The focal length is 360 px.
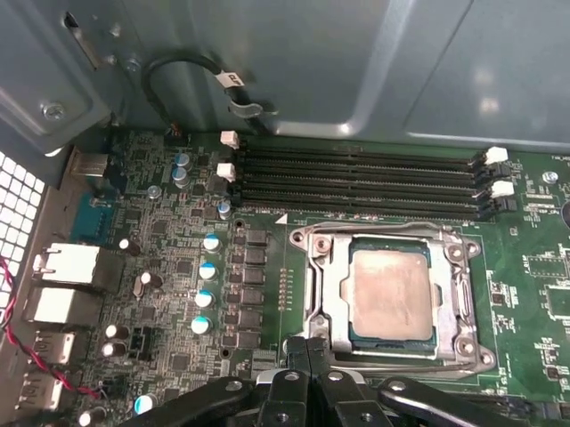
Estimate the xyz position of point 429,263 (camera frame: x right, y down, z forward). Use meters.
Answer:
(0.076, 0.024, 0.181)

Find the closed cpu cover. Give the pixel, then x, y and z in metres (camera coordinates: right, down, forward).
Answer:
[330,294], at (0.024, 0.038, 0.175)

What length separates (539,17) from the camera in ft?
0.431

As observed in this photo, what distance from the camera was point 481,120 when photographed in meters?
0.190

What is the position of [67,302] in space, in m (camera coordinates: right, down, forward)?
(-0.092, 0.037, 0.150)

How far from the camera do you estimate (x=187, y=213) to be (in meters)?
0.194

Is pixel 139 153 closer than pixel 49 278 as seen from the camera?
No

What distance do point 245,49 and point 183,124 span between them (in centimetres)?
6.8

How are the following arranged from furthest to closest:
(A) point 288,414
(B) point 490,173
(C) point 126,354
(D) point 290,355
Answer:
1. (B) point 490,173
2. (C) point 126,354
3. (D) point 290,355
4. (A) point 288,414

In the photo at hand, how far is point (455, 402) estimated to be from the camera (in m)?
0.096

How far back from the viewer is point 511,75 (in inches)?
6.24

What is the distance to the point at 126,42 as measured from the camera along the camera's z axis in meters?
0.152

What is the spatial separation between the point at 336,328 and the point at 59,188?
148 mm

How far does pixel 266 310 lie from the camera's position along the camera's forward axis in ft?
0.582

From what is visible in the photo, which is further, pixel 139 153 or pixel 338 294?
pixel 139 153

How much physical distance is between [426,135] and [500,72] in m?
0.053

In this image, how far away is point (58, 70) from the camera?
12.9 cm

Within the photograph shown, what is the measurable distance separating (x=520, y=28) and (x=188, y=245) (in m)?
0.176
